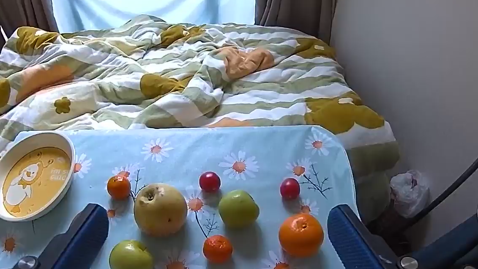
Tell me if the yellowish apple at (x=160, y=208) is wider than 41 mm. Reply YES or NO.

YES.

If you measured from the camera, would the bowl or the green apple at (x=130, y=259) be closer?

The green apple.

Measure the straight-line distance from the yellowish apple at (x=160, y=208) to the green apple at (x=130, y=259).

74 mm.

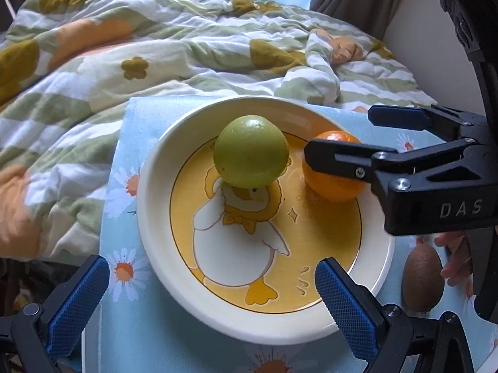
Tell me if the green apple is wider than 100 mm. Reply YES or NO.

NO.

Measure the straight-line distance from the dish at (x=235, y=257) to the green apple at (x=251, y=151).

74 mm.

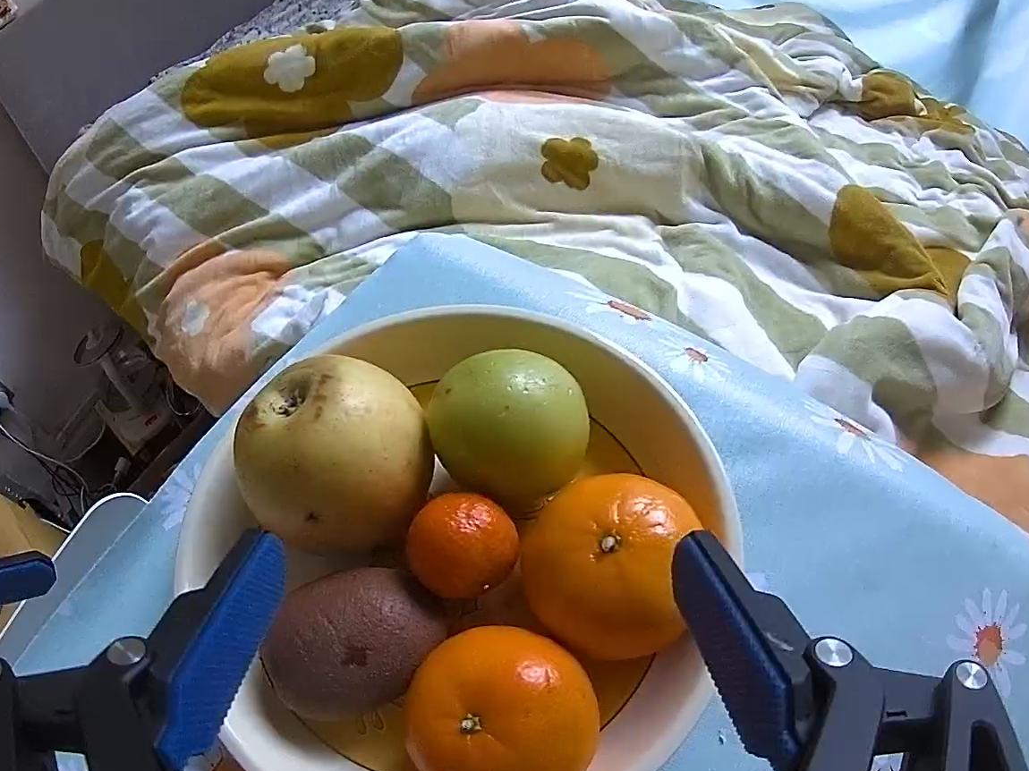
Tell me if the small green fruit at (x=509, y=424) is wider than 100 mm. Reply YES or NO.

NO.

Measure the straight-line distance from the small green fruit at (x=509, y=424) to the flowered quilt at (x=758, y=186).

502 mm.

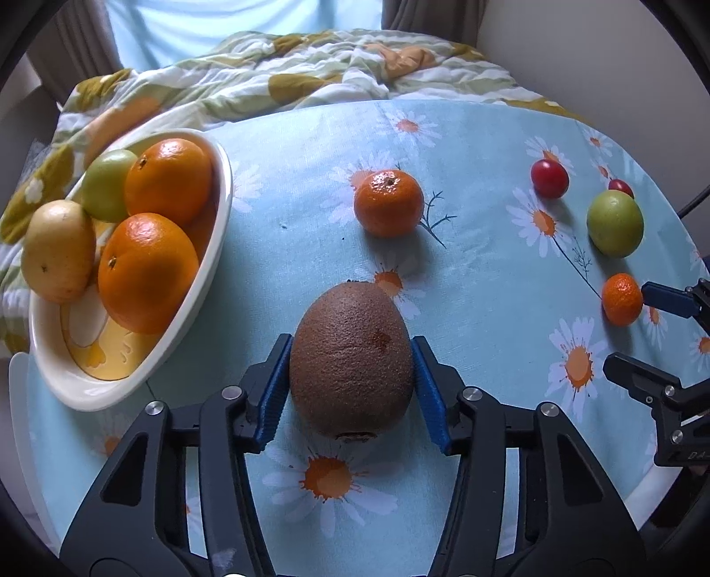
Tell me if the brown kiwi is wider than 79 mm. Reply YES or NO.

NO.

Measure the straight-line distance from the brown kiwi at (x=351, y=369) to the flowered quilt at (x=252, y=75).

703 mm.

